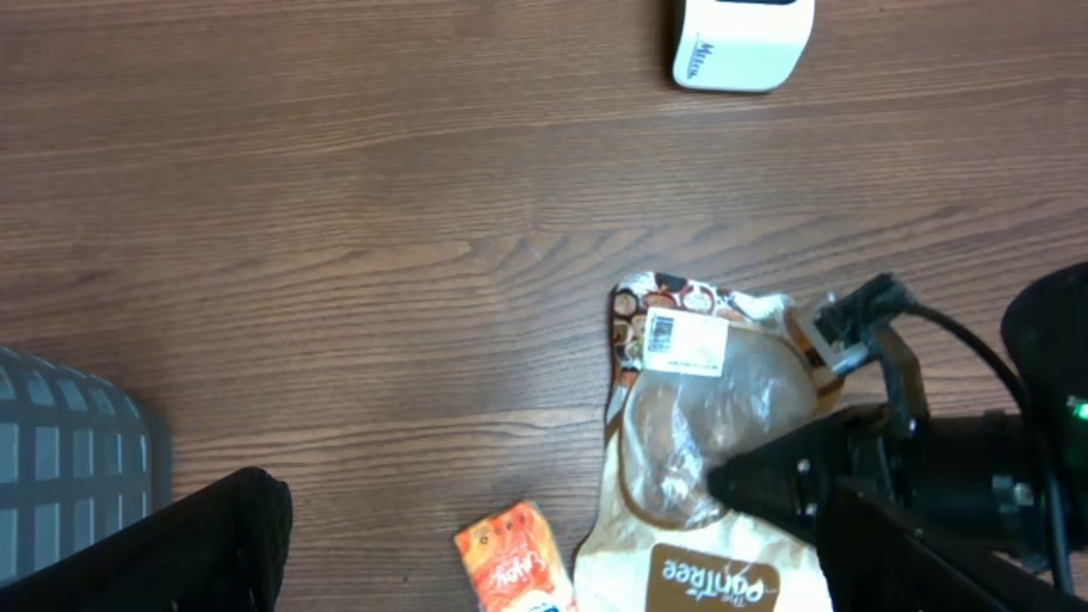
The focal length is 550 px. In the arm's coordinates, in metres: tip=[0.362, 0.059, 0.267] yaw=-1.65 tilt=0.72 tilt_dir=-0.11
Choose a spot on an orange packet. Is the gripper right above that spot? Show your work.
Orange packet: pixel (512, 560)
Going straight down, the gripper lands at: (532, 468)
Offset right in the image ≈ -0.010 m
Offset up in the image ≈ -0.051 m
Image right, in the arm's axes = (cos(yaw), sin(yaw)) = (cos(-1.65), sin(-1.65)) = (-0.079, -0.997)
Image up, in the arm's axes = (-sin(yaw), cos(yaw)) = (0.997, -0.079)
Move = offset right × image right + offset up × image up = -0.010 × (-0.079, -0.997) + (-0.051) × (0.997, -0.079) = (-0.050, 0.014) m
Target = tip + move = (0.362, 0.059) + (-0.050, 0.014) = (0.312, 0.073) m
Distance to move = √((-0.050)² + 0.014²) = 0.052 m
Lined up (within 0.02 m)? 0.052 ≥ 0.02, so no
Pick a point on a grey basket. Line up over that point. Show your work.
Grey basket: pixel (85, 444)
Going straight down, the gripper lands at: (532, 468)
Offset right in the image ≈ -0.214 m
Offset up in the image ≈ 0.011 m
Image right, in the arm's axes = (cos(yaw), sin(yaw)) = (cos(-1.65), sin(-1.65)) = (-0.079, -0.997)
Image up, in the arm's axes = (-sin(yaw), cos(yaw)) = (0.997, -0.079)
Move = offset right × image right + offset up × image up = -0.214 × (-0.079, -0.997) + 0.011 × (0.997, -0.079) = (0.028, 0.212) m
Target = tip + move = (0.362, 0.059) + (0.028, 0.212) = (0.390, 0.271) m
Distance to move = √(0.028² + 0.212²) = 0.214 m
Lined up to begin with (within 0.02 m)? 0.214 ≥ 0.02, so no
